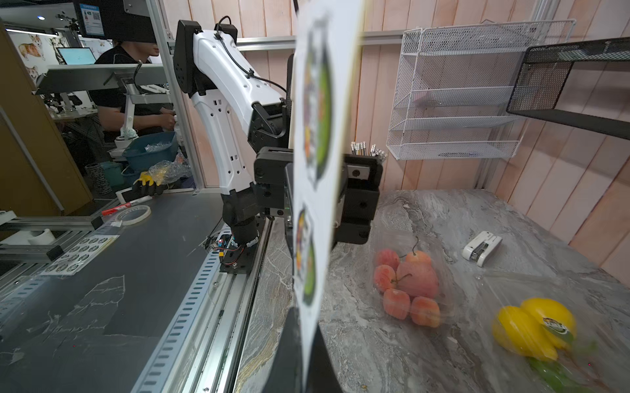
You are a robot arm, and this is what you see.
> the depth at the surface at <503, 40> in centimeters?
Roughly 53.9 cm from the viewpoint.
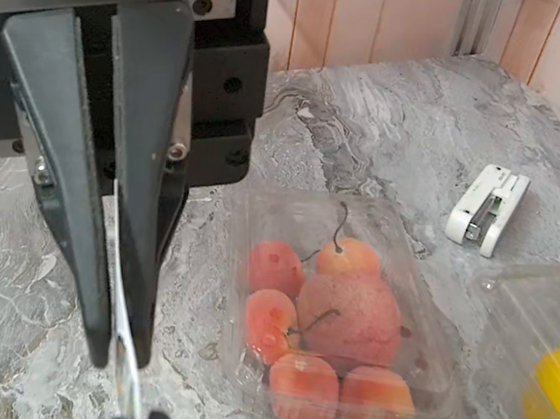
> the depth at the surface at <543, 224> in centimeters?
Roughly 60.3 cm from the viewpoint.
